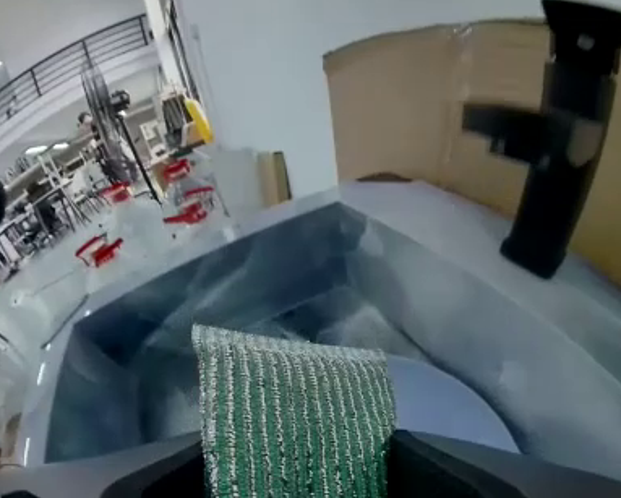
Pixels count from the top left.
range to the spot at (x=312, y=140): 61 cm
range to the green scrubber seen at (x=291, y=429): 6 cm
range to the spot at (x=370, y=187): 33 cm
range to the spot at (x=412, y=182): 32 cm
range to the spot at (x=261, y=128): 88 cm
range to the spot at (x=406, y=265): 23 cm
